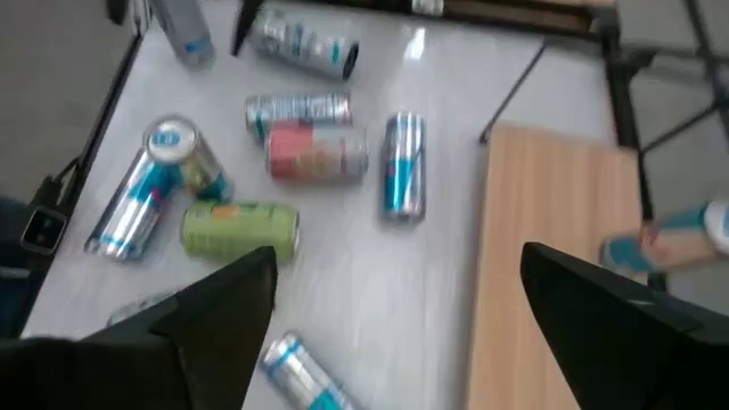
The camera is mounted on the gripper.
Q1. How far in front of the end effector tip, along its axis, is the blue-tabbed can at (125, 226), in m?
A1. 0.271 metres ahead.

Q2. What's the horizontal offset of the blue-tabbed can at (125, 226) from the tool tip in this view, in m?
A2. Probably 0.271 metres to the left.

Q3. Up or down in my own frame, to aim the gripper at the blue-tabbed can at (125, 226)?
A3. Go down.

